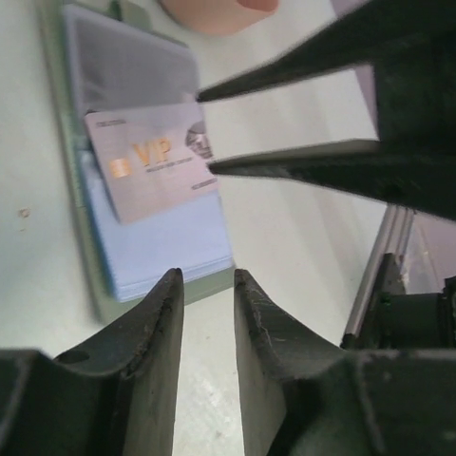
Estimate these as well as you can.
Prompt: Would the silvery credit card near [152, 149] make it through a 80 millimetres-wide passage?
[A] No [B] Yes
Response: [B]

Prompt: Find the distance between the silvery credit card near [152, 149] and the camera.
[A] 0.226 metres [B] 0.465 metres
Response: [A]

